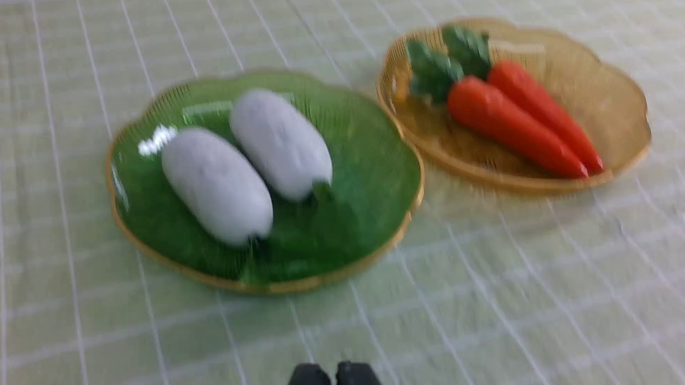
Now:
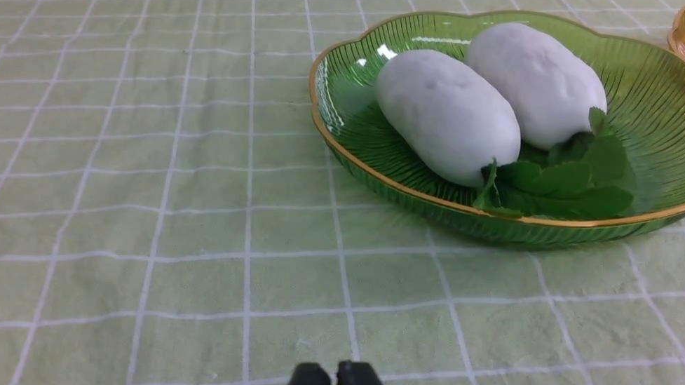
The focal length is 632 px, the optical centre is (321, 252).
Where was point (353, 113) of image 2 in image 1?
[147, 187]
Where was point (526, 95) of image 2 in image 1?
[276, 166]
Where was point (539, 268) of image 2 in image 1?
[294, 309]
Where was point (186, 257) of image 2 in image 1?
[31, 355]
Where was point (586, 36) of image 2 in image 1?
[324, 88]
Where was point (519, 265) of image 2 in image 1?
[281, 310]
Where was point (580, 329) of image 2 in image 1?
[321, 354]
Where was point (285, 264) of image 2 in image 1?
[110, 344]
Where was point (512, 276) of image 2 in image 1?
[277, 320]
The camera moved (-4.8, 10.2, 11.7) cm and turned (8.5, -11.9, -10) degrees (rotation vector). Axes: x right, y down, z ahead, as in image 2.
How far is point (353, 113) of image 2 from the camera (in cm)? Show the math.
Same point in image 1: (147, 187)
Lens distortion: small
With the camera's turn undone = (147, 187) rotated by (-8.5, 11.9, 10) degrees = (288, 265)
Parallax in y = 265 - 113 = 152 px
Pixels from centre = 265 - 252 = 13 px
Depth = (focal length * move down - pixels from centre * move ahead) / parallax = (632 * 10.2 - 13 * 11.7) / 152 = (6446.4 - 152.1) / 152 = 6294.3 / 152 = 41.4 cm
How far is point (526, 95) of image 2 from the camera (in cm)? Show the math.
Same point in image 1: (276, 166)
Lens distortion: small
With the camera's turn undone = (276, 166) rotated by (-8.5, 11.9, 10) degrees = (415, 265)
Parallax in y = 265 - 95 = 170 px
Pixels from centre = 265 - 252 = 13 px
Depth = (focal length * move down - pixels from centre * move ahead) / parallax = (632 * 10.2 - 13 * 11.7) / 170 = (6446.4 - 152.1) / 170 = 6294.3 / 170 = 37.0 cm
